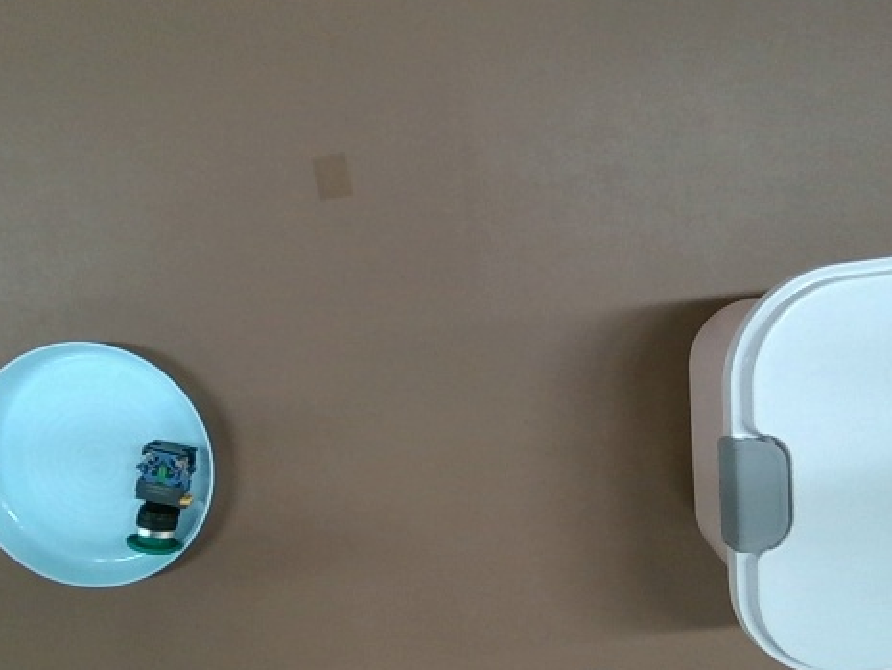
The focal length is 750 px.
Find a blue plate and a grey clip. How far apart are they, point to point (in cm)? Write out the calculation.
Blue plate: pixel (45, 469), depth: about 55.9 cm
Grey clip: pixel (751, 488), depth: about 40.4 cm
Gap in the image plane: about 46.3 cm
Depth gap = 55.9 - 40.4 = 15.5 cm
Distance = sqrt(gap in the image plane^2 + depth gap^2) = sqrt(46.3^2 + 15.5^2) = 48.8 cm
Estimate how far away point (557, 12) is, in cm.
50.9
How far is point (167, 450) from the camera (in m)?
0.537
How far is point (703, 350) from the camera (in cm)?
48.3
